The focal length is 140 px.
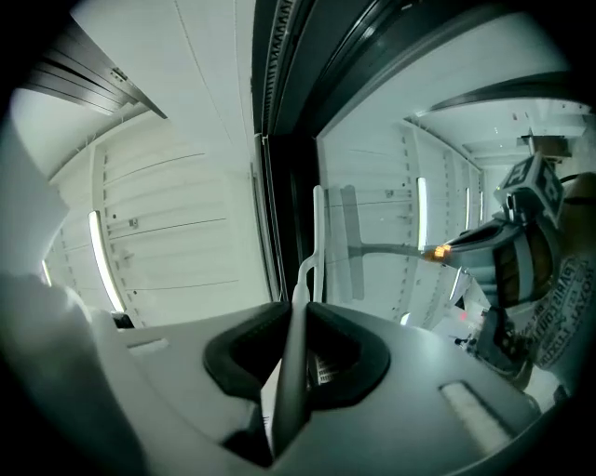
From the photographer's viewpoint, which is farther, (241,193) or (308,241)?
(241,193)

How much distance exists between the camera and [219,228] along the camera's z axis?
131.7 centimetres

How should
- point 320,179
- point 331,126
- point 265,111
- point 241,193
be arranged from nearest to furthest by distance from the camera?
point 265,111
point 331,126
point 320,179
point 241,193

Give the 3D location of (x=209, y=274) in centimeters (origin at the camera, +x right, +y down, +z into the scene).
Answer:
(-99.6, 44.3, 136.6)

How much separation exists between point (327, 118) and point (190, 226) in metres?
1.54

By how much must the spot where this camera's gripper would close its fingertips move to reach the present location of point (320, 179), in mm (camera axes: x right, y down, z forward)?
(73, -234, 341)

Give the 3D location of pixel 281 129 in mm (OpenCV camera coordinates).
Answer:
(-51, -280, 325)

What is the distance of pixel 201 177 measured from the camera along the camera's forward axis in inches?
46.47

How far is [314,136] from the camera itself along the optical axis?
385mm

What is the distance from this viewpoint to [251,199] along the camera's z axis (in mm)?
1073

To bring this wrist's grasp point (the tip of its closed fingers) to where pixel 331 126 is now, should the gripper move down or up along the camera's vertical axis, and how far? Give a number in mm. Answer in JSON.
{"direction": "up", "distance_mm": 353}

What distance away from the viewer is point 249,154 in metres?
0.58

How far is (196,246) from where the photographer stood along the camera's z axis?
4.212 ft

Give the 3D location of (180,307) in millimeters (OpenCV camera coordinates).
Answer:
(-1482, 898, 1309)

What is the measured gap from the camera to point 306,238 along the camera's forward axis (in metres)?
0.46

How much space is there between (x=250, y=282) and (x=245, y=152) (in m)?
1.29

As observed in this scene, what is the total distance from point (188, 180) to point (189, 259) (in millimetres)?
827

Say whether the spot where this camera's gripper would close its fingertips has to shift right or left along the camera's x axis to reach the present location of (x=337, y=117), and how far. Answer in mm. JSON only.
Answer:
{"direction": "right", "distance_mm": 97}

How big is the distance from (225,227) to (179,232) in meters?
0.52

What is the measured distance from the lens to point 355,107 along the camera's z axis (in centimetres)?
24.3

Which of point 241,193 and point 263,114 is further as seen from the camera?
point 241,193

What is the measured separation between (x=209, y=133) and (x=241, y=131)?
109 millimetres

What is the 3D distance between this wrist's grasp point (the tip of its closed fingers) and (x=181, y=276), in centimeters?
182.5

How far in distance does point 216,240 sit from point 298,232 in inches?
48.55

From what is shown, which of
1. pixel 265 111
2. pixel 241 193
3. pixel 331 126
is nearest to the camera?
pixel 265 111

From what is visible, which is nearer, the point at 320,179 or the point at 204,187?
the point at 320,179

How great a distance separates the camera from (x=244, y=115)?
0.970ft
